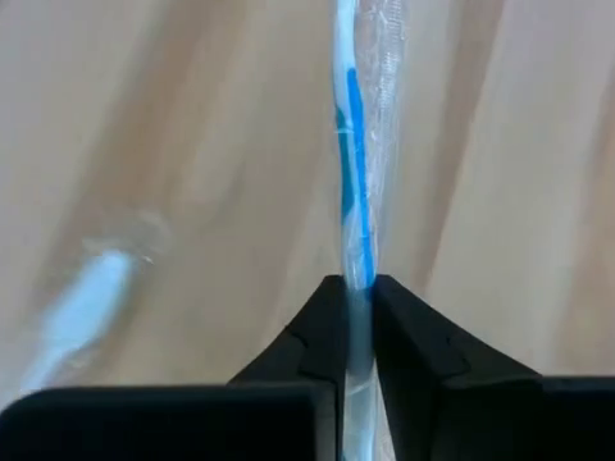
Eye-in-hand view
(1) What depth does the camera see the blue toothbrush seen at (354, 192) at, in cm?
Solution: 11.3
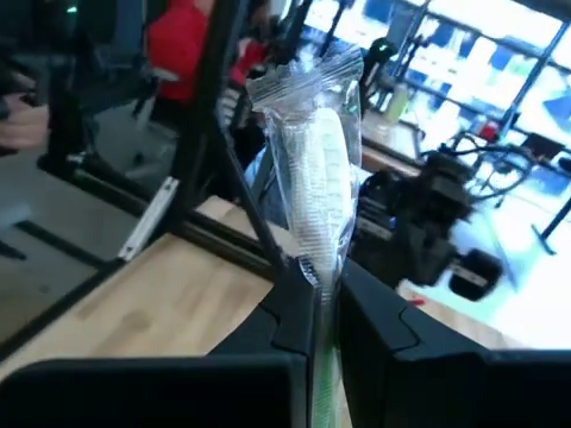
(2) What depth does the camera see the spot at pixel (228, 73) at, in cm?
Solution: 58.4
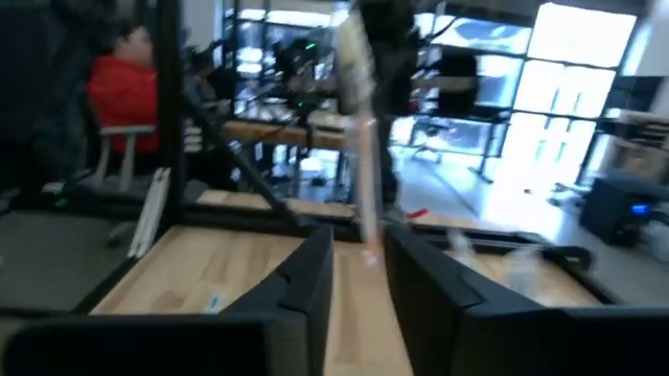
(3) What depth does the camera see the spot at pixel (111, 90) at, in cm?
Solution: 163.7
